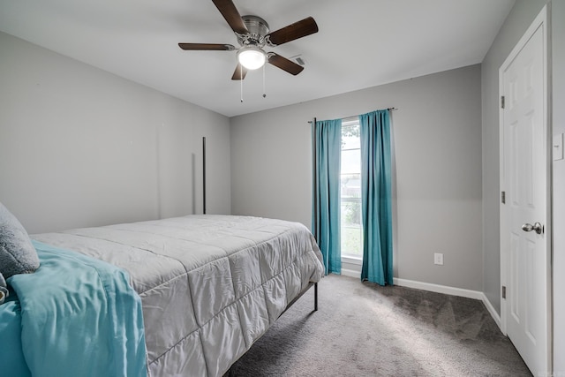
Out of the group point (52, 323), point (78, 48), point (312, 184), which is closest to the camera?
point (52, 323)

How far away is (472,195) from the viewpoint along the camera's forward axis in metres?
2.59

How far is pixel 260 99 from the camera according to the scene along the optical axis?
3.54m

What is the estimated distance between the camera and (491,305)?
2285 mm

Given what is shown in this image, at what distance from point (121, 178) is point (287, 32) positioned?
2.36 meters

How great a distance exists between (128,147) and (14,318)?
253 cm

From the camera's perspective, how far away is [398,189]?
297cm

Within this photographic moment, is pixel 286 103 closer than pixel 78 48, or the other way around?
pixel 78 48

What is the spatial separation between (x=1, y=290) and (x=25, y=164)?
1.99 metres

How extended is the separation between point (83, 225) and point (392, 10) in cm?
333

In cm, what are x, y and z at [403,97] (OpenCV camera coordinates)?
(147, -110, 294)

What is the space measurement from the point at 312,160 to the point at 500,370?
268 cm

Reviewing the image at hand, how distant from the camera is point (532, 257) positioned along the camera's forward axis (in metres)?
1.50

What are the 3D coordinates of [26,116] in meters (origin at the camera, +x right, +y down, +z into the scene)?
(-2.19, -0.62, 2.08)

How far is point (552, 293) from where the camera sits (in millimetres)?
1288

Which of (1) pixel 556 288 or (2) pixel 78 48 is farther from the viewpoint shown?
(2) pixel 78 48

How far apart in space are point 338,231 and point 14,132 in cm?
344

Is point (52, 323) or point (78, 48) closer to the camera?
point (52, 323)

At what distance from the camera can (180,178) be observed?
11.3 ft

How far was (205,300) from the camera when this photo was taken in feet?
3.84

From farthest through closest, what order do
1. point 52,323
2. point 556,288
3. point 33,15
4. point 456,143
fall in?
1. point 456,143
2. point 33,15
3. point 556,288
4. point 52,323

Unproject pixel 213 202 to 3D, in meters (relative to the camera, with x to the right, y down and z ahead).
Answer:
(-1.15, 0.23, 4.01)

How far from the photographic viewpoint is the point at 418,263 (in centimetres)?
288
